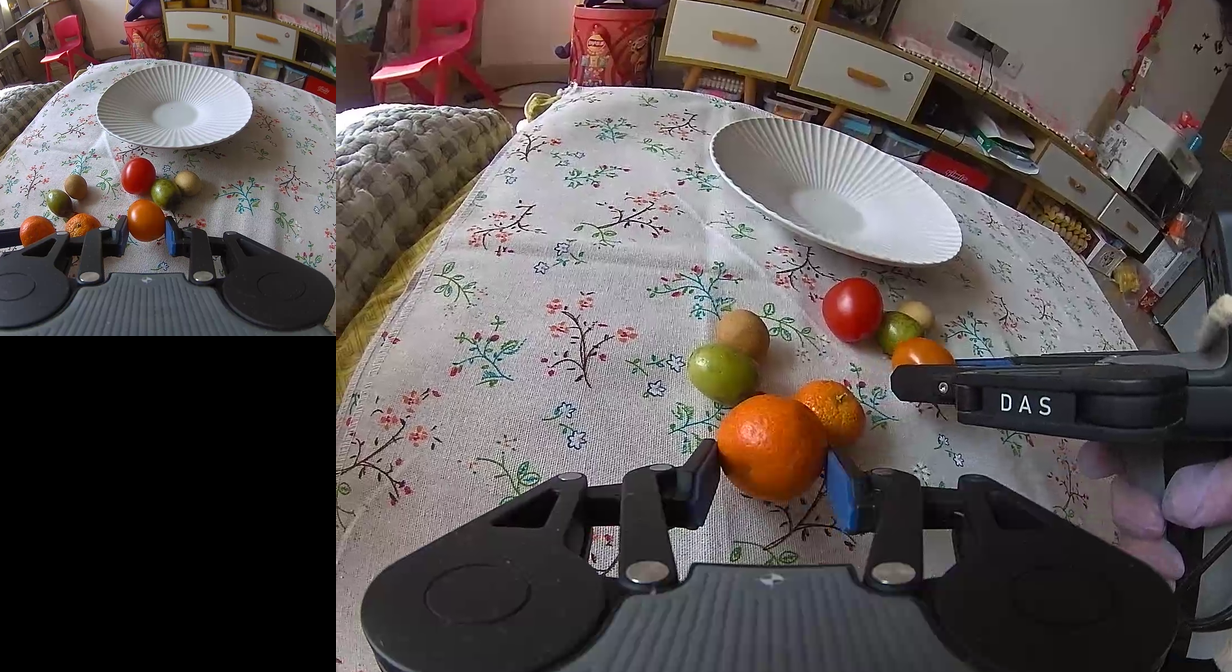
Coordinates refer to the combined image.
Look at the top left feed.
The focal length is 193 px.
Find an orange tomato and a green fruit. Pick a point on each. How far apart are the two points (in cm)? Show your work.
Orange tomato: pixel (146, 219), depth ≈ 13.5 cm
Green fruit: pixel (165, 193), depth ≈ 17.2 cm
Offset in the image plane ≈ 2.3 cm
Depth offset = 17.2 − 13.5 = 3.7 cm
Straight-line distance = √(offset in the image plane² + depth offset²) = √(2.3² + 3.7²) = 4.4 cm
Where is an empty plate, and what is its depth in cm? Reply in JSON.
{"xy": [122, 108], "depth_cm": 25.8}
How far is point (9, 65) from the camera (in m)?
1.312
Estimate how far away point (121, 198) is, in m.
0.202
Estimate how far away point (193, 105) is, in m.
0.270
